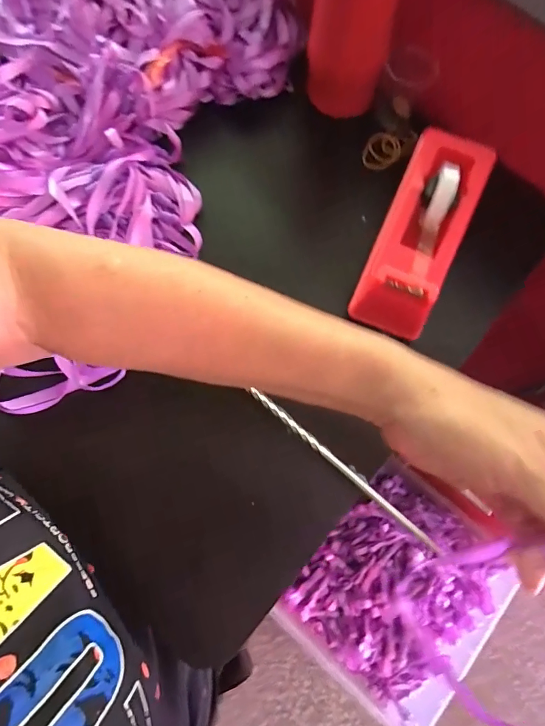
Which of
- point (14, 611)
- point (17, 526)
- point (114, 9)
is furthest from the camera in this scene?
point (114, 9)

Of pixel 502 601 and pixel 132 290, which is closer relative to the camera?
pixel 132 290

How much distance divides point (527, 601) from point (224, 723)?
0.78m

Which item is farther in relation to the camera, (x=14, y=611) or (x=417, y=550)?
(x=417, y=550)

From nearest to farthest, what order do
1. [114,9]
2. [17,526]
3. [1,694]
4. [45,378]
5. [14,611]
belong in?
[1,694]
[14,611]
[17,526]
[45,378]
[114,9]

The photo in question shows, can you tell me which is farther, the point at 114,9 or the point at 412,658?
the point at 412,658

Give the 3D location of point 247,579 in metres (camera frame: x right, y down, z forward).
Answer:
(-0.018, 0.160, 0.299)

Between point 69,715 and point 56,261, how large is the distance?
8.29 inches

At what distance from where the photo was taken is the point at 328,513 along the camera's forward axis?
301mm

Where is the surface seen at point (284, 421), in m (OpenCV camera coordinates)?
(0.010, 0.045, 0.316)

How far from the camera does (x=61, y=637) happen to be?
20.4cm

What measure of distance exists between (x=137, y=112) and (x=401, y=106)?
25.6 centimetres

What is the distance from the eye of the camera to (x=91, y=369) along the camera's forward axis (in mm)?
319

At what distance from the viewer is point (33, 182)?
0.34 metres

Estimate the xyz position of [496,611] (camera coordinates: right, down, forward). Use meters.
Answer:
(0.329, 0.365, 0.594)

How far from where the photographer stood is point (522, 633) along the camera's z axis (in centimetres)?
99.1

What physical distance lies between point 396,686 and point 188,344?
652 millimetres

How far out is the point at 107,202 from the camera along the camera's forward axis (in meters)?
0.35

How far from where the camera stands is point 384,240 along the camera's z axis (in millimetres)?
313

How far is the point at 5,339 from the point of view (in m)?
0.20

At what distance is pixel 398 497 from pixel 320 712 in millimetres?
636

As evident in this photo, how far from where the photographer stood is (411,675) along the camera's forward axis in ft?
1.96

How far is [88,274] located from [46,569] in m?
0.17
